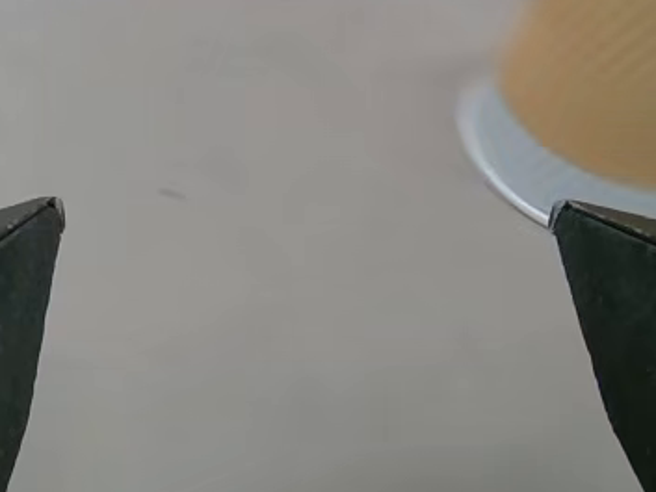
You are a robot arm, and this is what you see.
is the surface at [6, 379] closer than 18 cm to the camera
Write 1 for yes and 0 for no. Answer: 1
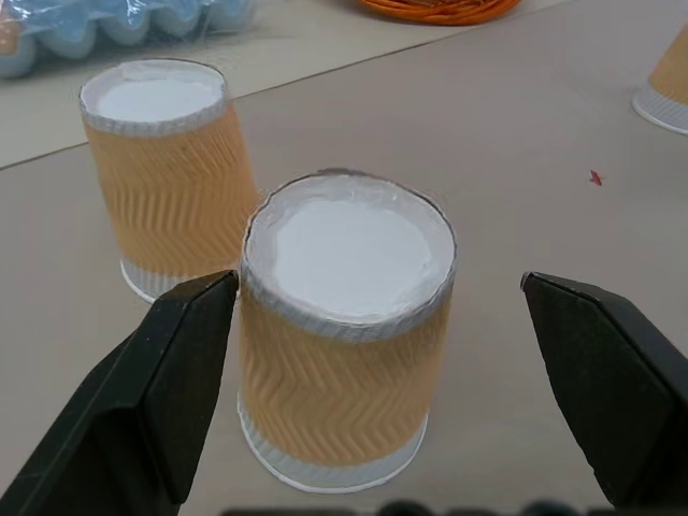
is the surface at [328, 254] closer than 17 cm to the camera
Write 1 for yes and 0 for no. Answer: 1
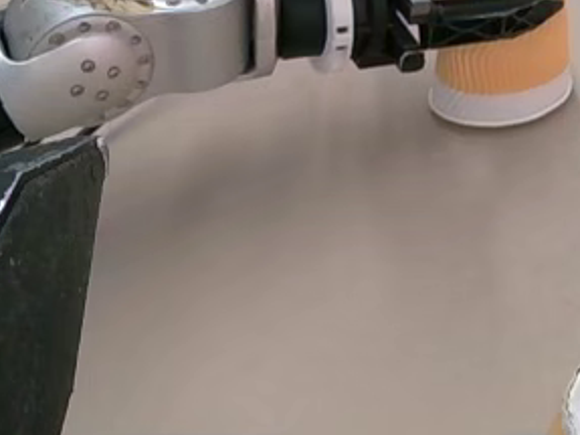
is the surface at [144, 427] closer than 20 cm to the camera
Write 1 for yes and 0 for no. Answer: 0
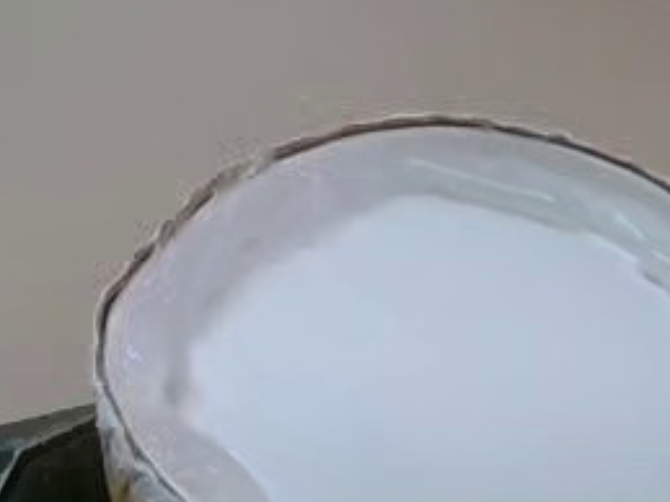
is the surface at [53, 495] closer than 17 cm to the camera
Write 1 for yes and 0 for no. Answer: 1
